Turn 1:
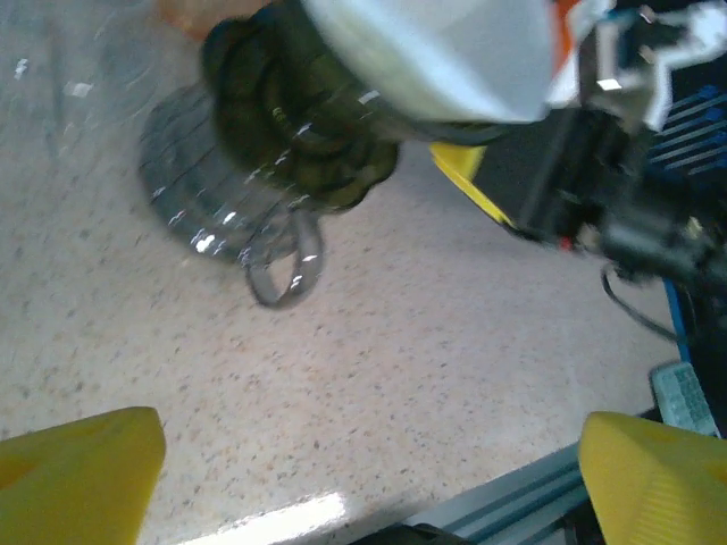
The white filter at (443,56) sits 0.092 m from the gripper's fingertips.
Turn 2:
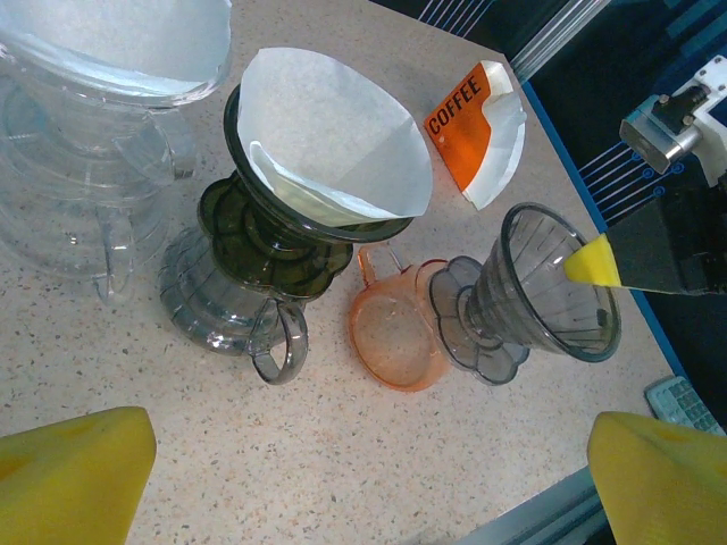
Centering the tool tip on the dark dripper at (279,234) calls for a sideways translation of 0.048 m to the left.
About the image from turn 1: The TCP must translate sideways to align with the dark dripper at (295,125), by 0.032 m to the left.
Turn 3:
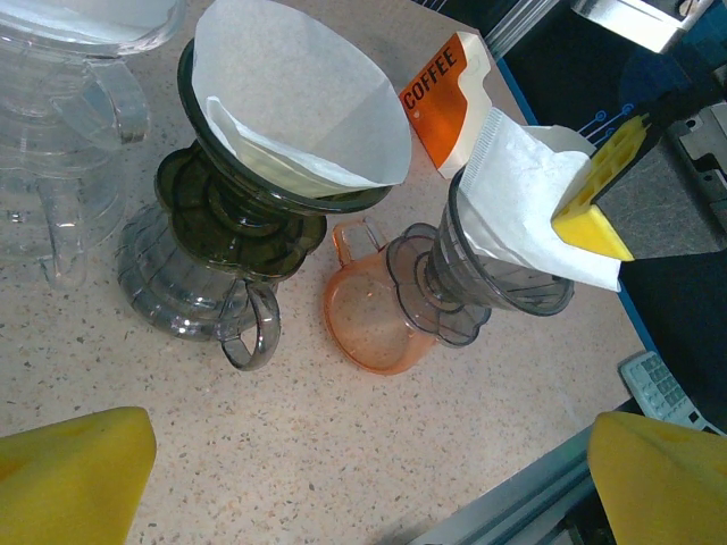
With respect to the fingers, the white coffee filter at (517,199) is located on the right.
